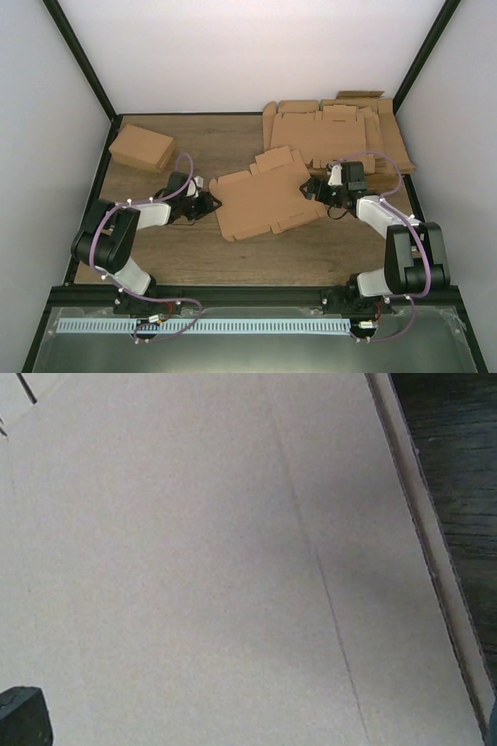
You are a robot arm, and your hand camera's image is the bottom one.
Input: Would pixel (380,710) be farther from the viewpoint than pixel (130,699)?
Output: No
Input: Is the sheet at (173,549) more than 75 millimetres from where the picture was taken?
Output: Yes
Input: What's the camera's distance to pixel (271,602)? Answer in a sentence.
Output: From the lens, pixel (271,602) is about 149 millimetres away.
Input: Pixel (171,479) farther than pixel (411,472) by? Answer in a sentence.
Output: Pixel (171,479) is more remote from the camera than pixel (411,472) by 52 millimetres.
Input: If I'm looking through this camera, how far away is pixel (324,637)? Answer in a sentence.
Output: Relative to the camera, pixel (324,637) sits at a depth of 139 millimetres.
